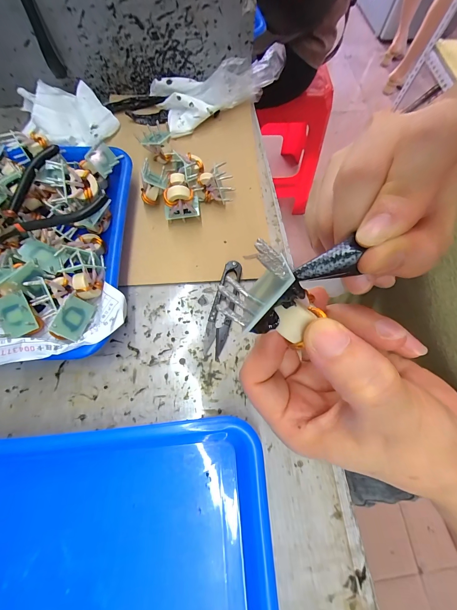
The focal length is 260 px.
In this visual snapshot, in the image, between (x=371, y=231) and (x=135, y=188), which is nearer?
(x=371, y=231)

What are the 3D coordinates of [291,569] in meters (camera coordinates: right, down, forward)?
(0.049, 0.206, 0.207)

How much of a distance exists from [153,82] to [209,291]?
1.007ft

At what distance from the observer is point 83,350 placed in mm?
232

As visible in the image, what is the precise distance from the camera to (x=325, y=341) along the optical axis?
0.089 m

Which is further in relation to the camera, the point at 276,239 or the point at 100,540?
the point at 276,239

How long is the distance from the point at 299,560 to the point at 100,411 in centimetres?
20.5

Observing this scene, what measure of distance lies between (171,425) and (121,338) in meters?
0.103

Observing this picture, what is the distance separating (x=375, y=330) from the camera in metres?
0.109

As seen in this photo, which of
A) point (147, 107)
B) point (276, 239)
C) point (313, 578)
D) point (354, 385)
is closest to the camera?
point (354, 385)

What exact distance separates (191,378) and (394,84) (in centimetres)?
185.7

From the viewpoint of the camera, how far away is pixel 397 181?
0.096m

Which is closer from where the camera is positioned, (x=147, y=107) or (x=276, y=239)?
(x=276, y=239)

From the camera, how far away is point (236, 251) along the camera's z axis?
0.302 metres

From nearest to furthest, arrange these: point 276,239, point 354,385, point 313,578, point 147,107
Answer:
point 354,385 < point 313,578 < point 276,239 < point 147,107

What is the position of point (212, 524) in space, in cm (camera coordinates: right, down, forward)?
(-1.3, 17.7, 21.4)

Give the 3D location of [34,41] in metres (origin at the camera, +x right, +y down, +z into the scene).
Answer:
(-0.230, -0.312, 0.313)

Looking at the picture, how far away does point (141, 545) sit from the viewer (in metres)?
0.207

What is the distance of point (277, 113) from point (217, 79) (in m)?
0.550

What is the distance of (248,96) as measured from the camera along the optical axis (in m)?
0.368

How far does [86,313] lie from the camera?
0.252 metres

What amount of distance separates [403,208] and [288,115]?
0.891 meters

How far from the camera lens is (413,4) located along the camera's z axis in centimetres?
124.1
